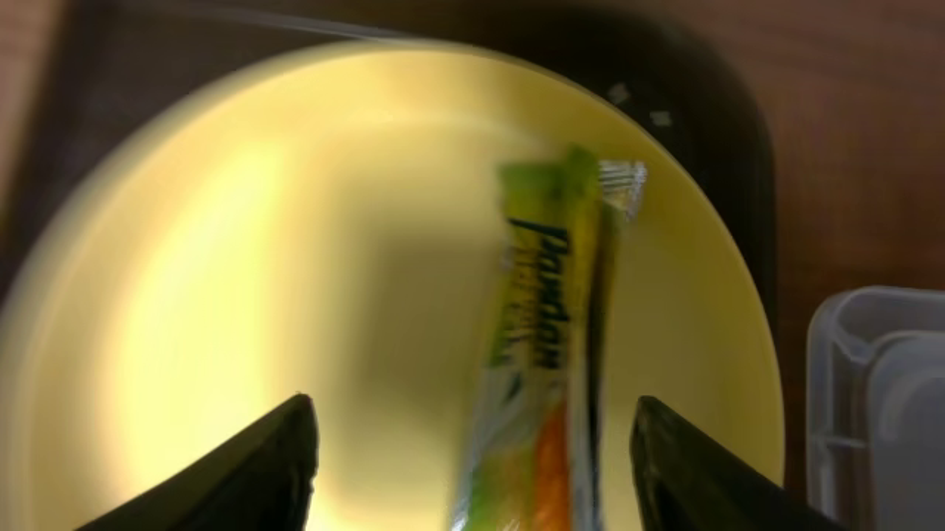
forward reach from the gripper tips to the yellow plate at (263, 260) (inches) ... 2
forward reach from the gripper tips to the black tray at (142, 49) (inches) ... 3
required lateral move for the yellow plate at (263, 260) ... left
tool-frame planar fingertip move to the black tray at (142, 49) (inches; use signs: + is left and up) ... [4, 3]
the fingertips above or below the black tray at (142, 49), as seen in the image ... below
